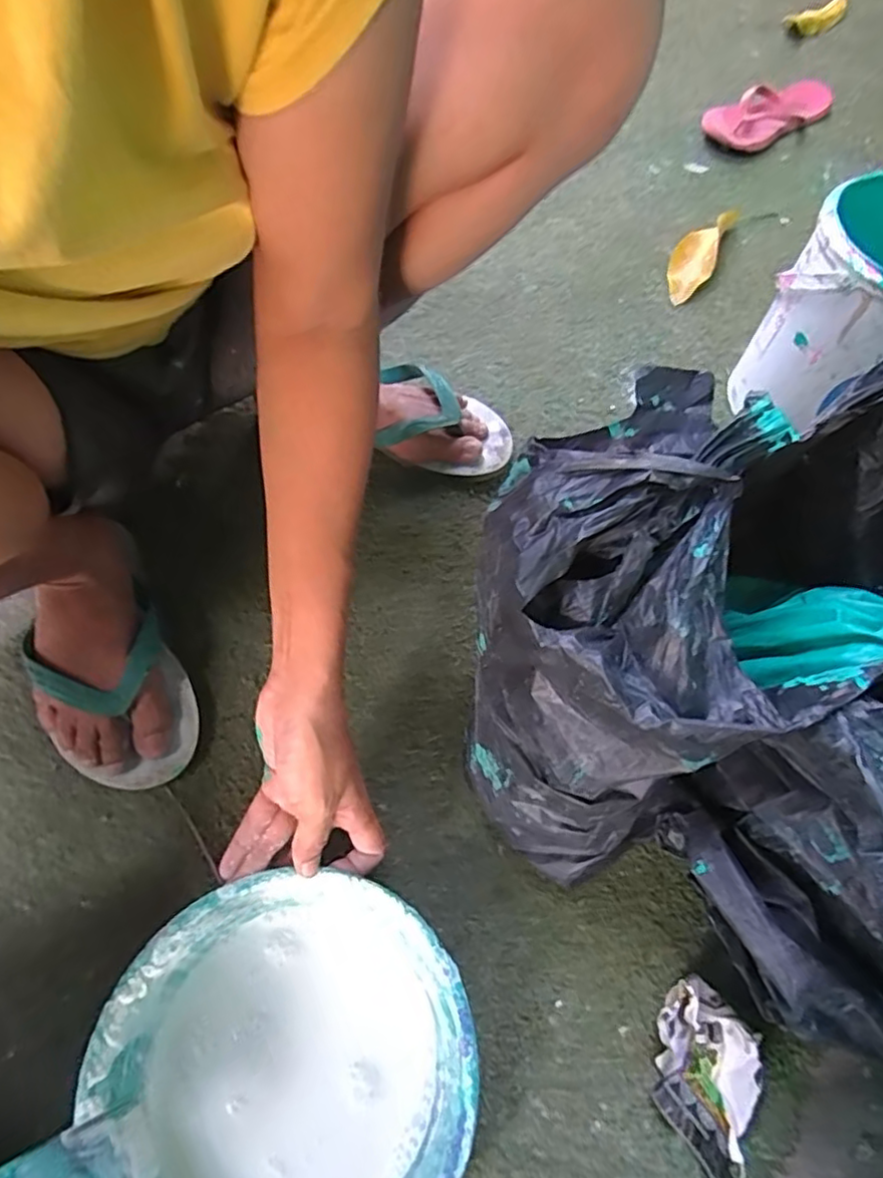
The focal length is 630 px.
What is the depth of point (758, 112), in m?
0.908
